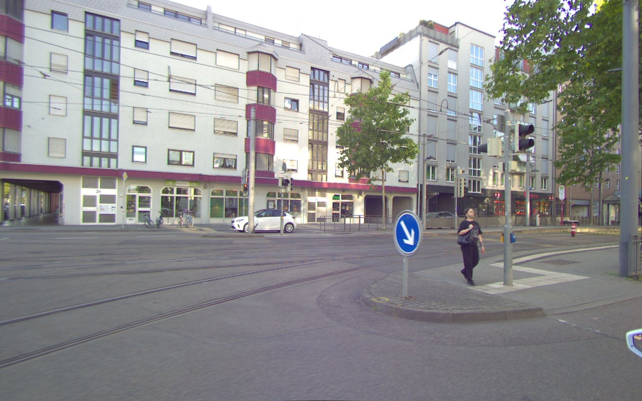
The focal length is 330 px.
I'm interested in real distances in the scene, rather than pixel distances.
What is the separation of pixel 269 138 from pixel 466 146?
26514mm

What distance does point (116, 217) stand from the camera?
947 inches

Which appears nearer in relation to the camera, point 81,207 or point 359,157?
point 359,157

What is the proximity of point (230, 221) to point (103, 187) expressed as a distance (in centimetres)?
919

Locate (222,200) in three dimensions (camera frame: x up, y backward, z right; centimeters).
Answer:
(18, -2769, -852)

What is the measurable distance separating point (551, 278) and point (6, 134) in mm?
28988

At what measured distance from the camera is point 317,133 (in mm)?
31903

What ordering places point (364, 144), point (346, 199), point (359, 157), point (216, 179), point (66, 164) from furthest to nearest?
point (346, 199) > point (216, 179) > point (66, 164) > point (364, 144) > point (359, 157)

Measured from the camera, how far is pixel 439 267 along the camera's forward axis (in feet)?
26.8

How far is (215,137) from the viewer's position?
2729 cm

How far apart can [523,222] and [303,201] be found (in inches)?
761

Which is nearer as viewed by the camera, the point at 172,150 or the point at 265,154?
the point at 172,150

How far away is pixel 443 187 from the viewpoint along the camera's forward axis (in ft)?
132

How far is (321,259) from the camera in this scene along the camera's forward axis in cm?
900

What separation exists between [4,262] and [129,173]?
18.6 m

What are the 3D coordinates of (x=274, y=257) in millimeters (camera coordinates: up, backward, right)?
(-1476, -9216, -1371)

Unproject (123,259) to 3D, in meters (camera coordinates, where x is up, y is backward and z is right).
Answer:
(-1.37, -8.30, -5.05)

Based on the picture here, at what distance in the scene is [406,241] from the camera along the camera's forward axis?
16.5 feet

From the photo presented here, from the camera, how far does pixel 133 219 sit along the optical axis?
969 inches

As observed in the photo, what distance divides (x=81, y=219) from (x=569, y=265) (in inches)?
1081

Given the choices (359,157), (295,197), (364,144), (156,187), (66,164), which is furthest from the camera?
(295,197)

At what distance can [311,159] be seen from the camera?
31.6m

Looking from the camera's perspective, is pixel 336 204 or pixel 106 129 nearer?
pixel 106 129
